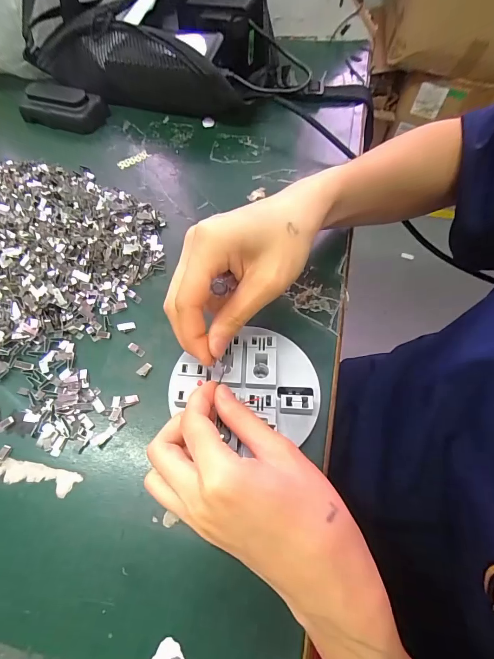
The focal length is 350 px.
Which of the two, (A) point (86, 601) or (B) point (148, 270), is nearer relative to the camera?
(A) point (86, 601)

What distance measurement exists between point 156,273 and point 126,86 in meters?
0.263

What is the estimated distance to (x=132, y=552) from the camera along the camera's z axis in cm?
20.0

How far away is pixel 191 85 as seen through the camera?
38.9 centimetres

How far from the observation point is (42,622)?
17.7 centimetres

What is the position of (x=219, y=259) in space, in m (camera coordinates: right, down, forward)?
(-0.017, -0.038, 0.198)

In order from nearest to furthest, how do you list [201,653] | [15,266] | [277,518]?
[277,518] < [201,653] < [15,266]

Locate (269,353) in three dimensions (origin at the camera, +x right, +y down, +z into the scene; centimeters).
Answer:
(1.4, 1.9, 25.0)

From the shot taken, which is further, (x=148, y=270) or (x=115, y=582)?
(x=148, y=270)

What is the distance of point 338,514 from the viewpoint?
16.6 centimetres

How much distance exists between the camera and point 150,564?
19.8cm

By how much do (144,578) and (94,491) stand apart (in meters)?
0.063

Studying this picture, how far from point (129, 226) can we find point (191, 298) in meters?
0.164

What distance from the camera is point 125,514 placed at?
210mm

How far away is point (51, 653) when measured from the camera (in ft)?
0.557

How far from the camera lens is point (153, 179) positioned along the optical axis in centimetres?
37.1

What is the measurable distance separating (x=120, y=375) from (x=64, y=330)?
66mm

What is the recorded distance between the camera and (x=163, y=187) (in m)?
0.367

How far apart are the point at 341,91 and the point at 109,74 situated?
0.878 ft

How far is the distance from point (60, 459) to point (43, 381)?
0.207 feet

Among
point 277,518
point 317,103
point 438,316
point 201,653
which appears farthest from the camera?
point 438,316

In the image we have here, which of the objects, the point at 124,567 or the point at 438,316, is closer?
the point at 124,567

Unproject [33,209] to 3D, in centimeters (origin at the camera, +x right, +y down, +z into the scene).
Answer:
(-20.6, -11.3, 32.3)
